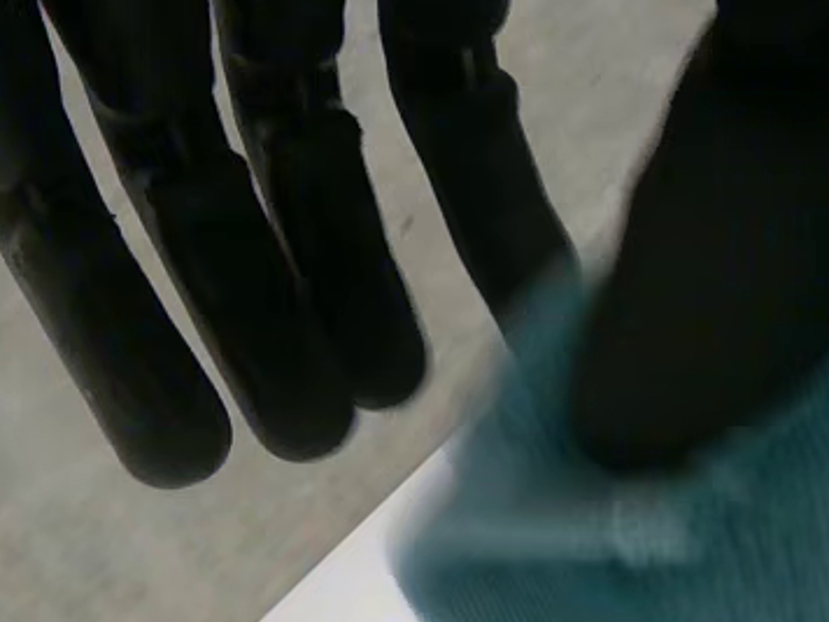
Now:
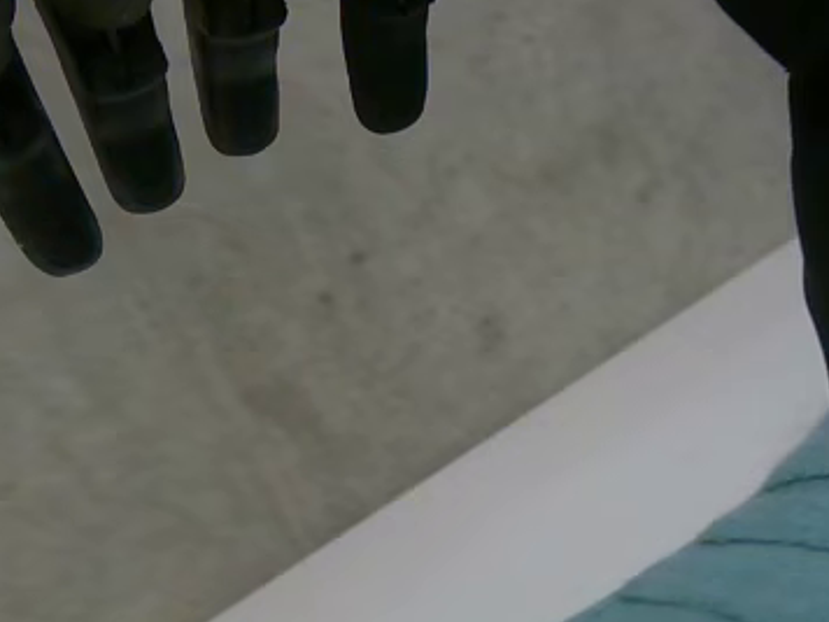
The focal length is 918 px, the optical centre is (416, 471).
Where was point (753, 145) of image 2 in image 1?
out of view
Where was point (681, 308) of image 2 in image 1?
out of view
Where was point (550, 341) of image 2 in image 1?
out of view
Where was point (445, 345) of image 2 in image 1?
out of view
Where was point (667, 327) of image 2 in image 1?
out of view
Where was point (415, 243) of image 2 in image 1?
out of view
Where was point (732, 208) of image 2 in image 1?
out of view
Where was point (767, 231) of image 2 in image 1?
out of view
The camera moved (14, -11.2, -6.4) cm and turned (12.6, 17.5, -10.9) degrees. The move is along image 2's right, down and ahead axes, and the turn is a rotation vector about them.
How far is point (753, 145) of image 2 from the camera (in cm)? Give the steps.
In image 1: out of view, so can't triangulate
Depth ~ 85.1 cm
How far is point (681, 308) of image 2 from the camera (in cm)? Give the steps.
In image 1: out of view, so can't triangulate
Depth ~ 81.1 cm
